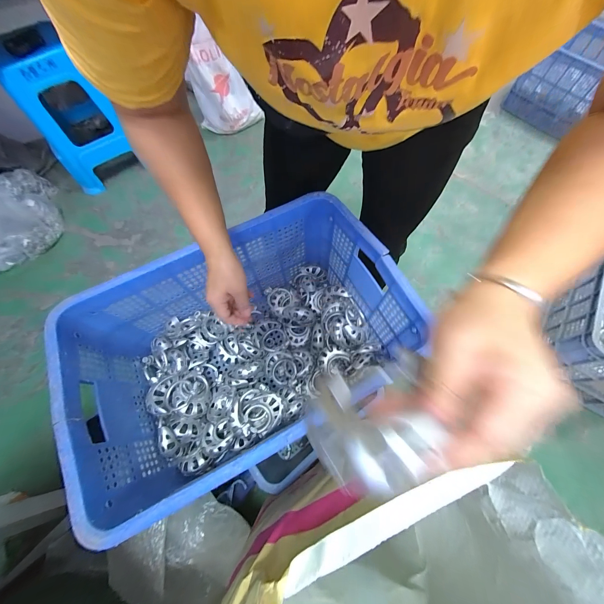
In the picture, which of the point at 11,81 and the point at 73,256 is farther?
the point at 73,256

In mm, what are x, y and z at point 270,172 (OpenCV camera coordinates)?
(-71, -288, 568)

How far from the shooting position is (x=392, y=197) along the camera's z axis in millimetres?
528

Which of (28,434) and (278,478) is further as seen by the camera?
(28,434)

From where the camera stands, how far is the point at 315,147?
537 mm

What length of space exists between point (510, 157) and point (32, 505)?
2109 millimetres

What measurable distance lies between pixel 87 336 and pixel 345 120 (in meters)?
0.516

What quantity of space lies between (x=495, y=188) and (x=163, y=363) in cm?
154.7

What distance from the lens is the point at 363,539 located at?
0.655 ft

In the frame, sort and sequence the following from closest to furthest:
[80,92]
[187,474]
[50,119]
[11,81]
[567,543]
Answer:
1. [567,543]
2. [187,474]
3. [11,81]
4. [50,119]
5. [80,92]

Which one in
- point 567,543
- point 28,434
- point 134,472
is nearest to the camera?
point 567,543

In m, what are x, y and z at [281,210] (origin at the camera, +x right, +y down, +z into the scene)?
(-0.037, -0.168, 0.467)

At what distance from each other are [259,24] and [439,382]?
0.241 m

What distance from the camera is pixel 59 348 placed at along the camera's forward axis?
384 mm

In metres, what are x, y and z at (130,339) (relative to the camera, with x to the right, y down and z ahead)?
(-0.371, 0.081, 0.550)

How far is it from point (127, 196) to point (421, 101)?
1323mm

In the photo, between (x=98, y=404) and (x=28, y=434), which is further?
(x=28, y=434)

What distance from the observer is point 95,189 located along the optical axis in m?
1.147

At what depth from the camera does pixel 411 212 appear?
1.715 ft

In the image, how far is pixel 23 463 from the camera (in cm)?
96.5

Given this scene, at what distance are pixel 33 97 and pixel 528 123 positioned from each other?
2.134 m

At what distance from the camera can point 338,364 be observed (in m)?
0.601

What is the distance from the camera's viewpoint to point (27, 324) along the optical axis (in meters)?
1.090
